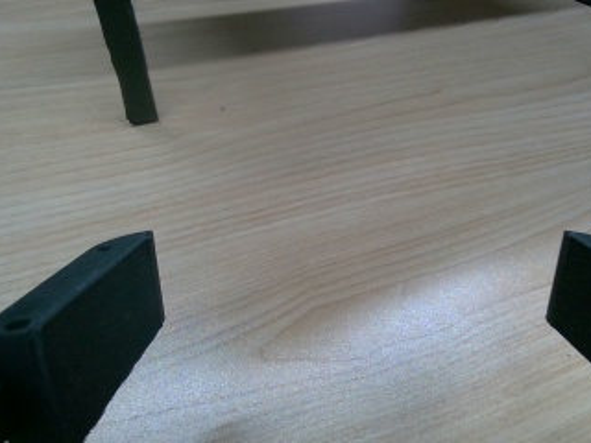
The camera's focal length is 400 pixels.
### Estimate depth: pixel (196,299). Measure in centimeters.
20.8 cm, roughly.

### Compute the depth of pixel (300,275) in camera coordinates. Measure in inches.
Roughly 8.6 in from the viewpoint.

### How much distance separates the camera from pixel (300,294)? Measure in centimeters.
Maybe 21.0 cm.

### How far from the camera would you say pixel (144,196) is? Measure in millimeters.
Around 257 mm.

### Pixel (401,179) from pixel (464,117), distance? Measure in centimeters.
10.1 cm

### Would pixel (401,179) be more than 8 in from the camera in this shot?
yes

